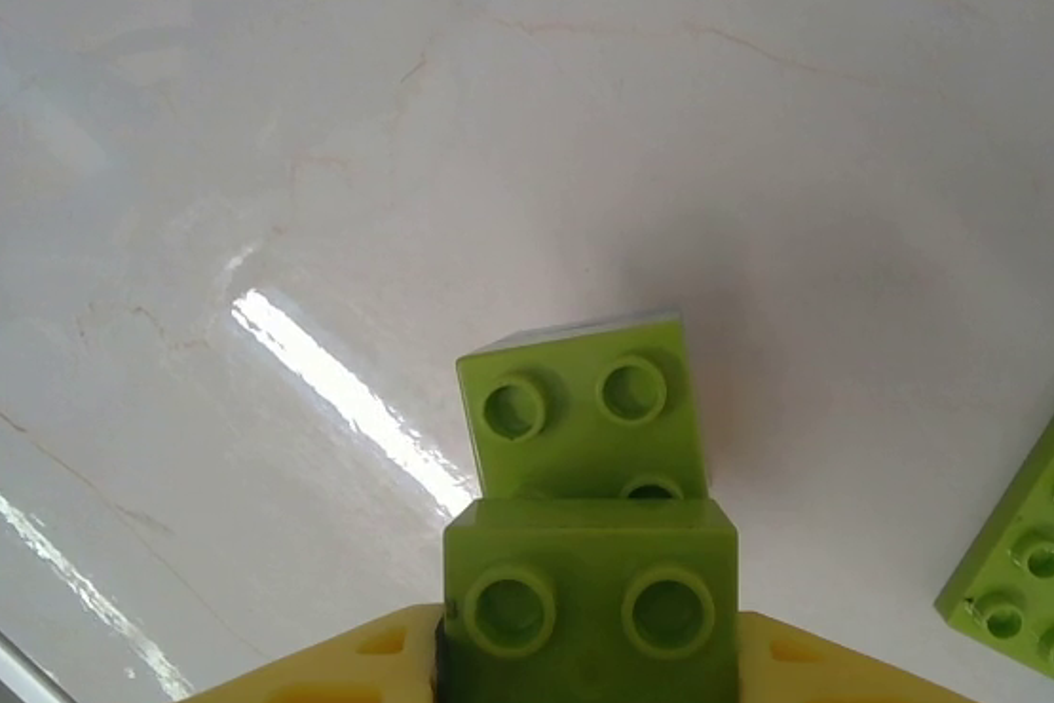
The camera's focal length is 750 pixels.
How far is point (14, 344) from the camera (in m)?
0.199
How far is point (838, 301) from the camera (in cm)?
16.9
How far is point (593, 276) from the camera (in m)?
0.176
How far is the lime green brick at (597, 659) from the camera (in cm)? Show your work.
True size: about 3.1 cm
Endpoints: (441, 659), (735, 659)
Size in pixels = 735 - 441 = 294 px
Depth = focal length * true size / size in pixels = 750 * 3.1 / 294 = 7.9 cm
